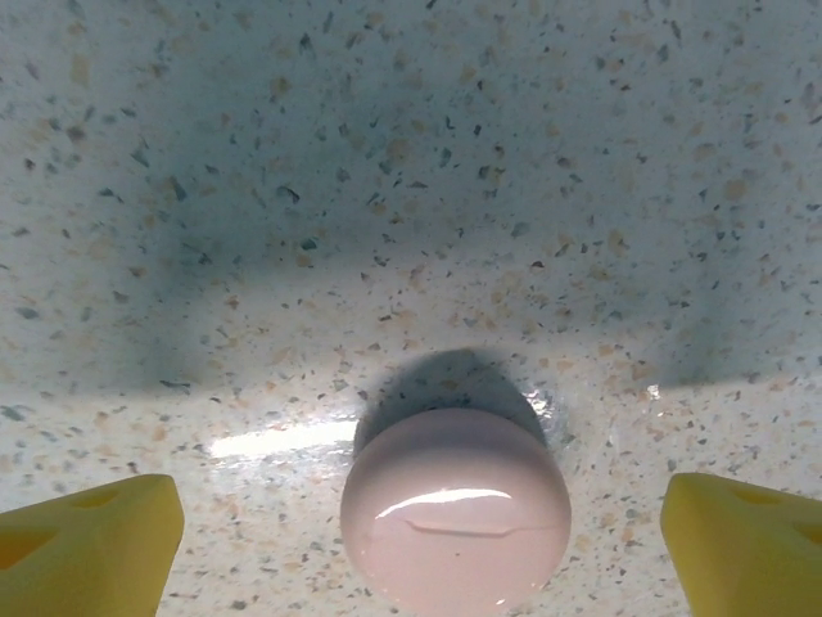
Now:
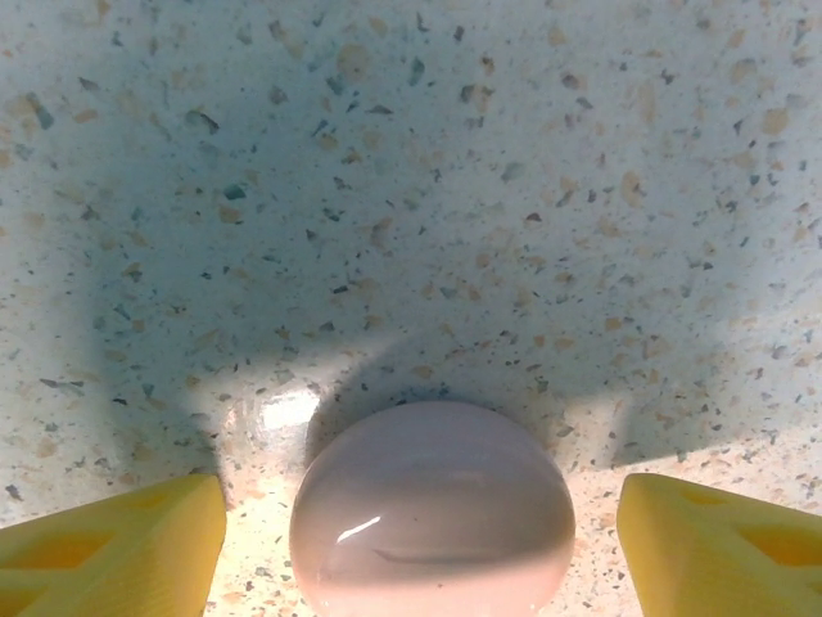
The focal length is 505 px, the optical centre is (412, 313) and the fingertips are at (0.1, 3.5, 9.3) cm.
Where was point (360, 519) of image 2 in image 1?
[394, 498]
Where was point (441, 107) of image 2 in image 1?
[464, 182]
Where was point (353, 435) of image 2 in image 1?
[393, 432]
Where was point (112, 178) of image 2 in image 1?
[222, 234]
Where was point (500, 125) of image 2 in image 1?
[509, 195]
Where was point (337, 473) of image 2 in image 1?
[378, 461]
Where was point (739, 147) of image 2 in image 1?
[705, 210]
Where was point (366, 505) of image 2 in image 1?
[400, 487]
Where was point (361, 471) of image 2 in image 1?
[397, 460]
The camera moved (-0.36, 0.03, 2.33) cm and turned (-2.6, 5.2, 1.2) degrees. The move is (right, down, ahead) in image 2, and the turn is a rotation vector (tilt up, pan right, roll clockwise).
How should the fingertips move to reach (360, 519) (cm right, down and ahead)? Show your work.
Match in image 1: (394, 498)
Lens distortion: small
Without the rotation = (394, 498) rotated by (2.6, -5.2, -1.2) degrees = (352, 474)
Parallax in y = 474 − 519 = -45 px
Pixels from centre = 474 − 313 = 161 px
Depth = (focal length × move down − pixels from centre × move ahead) ÷ parallax = (505 × 0.03 − 161 × 2.33) ÷ (-45) = (15.15 − 375.13) ÷ (-45) = -359.98 ÷ (-45) = 8.0 cm
Right of the camera = (x − centre x) × depth ÷ focal length = (360 − 412) × 8.0 ÷ 505 = -0.8 cm
Down from the camera = (y − centre y) × depth ÷ focal length = (519 − 313) × 8.0 ÷ 505 = 3.3 cm
From the fingertips = (right, down, depth) − fingertips = (-0.8, 3.3, 8.0) − (0.1, 3.5, 9.3) = (-0.9, -0.2, -1.3) cm
Between the fingers? yes
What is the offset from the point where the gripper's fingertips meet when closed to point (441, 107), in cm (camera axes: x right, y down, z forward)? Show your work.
Match in image 1: (464, 182)
Lens distortion: small
Without the rotation = (464, 182) rotated by (2.6, -5.2, -1.2) degrees = (415, 157)
Parallax in y = 157 − 107 = 50 px
Pixels from centre = 157 − 313 = -156 px
Depth = (focal length × move down − pixels from centre × move ahead) ÷ parallax = (505 × 0.03 − (-156) × 2.33) ÷ 50 = (15.15 − (-363.48)) ÷ 50 = 378.63 ÷ 50 = 7.6 cm
Right of the camera = (x − centre x) × depth ÷ focal length = (441 − 412) × 7.6 ÷ 505 = 0.4 cm
Down from the camera = (y − centre y) × depth ÷ focal length = (107 − 313) × 7.6 ÷ 505 = -3.1 cm
From the fingertips = (right, down, depth) − fingertips = (0.4, -3.1, 7.6) − (0.1, 3.5, 9.3) = (0.3, -6.6, -1.7) cm
Between the fingers? no
